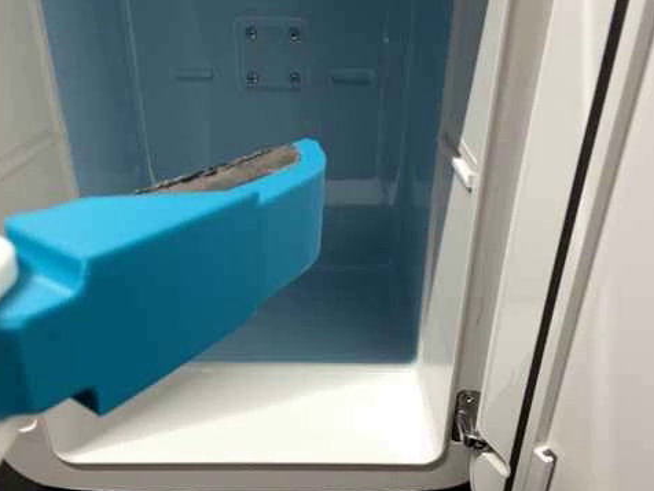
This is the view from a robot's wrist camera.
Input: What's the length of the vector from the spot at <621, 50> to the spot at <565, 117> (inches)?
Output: 1.2 inches
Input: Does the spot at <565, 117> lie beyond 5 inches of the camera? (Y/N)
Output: Y
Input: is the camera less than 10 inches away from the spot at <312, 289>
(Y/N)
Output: N
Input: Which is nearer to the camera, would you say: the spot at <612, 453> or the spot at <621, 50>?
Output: the spot at <621, 50>
